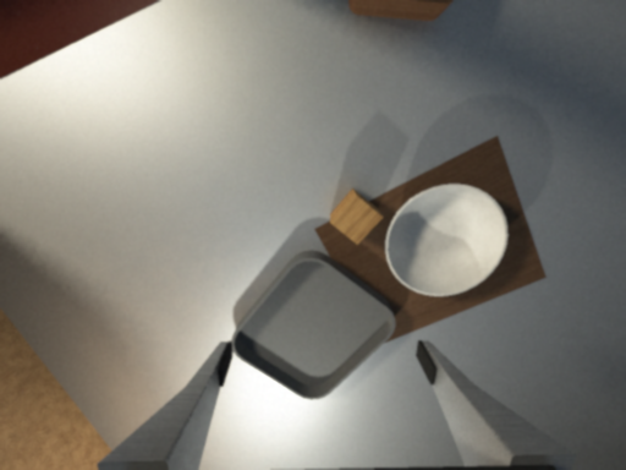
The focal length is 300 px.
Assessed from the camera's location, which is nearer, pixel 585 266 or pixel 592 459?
pixel 585 266

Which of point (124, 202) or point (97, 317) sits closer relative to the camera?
point (124, 202)

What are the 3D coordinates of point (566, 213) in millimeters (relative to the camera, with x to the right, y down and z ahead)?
(354, -30, 413)

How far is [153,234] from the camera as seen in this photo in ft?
1.472

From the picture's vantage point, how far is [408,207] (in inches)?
15.69

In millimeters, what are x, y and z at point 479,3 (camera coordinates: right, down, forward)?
(191, -266, 340)

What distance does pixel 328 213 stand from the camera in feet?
1.401

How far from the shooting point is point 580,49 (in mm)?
350

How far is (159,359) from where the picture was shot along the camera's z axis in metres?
0.525

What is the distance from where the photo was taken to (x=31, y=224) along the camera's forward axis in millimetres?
452

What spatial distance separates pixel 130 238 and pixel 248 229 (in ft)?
0.606

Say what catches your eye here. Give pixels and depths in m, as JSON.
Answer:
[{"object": "tray", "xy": [313, 326], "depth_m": 0.485}, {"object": "block", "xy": [355, 216], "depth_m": 0.379}, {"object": "bowl", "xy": [446, 240], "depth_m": 0.428}]

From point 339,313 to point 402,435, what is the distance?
0.294 meters

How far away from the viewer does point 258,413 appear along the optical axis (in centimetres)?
55.7

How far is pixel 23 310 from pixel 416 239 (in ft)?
2.156

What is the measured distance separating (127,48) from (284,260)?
34.0 centimetres

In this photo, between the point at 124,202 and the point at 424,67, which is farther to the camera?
the point at 124,202

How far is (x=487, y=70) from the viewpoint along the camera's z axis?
0.361 metres
